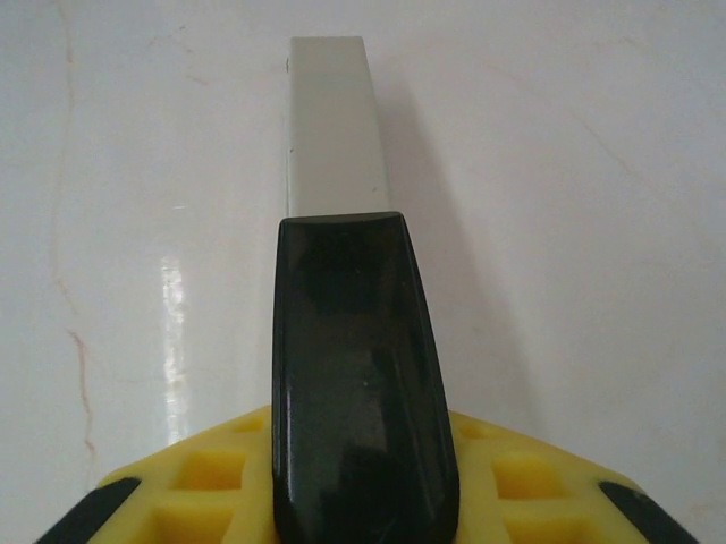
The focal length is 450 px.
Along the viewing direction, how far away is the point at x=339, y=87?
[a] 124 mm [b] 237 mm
[a] 124 mm

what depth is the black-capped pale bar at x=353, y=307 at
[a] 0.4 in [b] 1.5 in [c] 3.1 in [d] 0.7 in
[c] 3.1 in

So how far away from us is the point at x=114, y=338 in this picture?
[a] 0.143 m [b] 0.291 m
[a] 0.143 m

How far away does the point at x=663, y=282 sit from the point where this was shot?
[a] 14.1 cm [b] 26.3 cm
[a] 14.1 cm

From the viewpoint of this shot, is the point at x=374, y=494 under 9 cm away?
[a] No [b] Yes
[b] Yes

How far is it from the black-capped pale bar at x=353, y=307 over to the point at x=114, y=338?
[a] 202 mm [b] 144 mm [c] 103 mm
[c] 103 mm

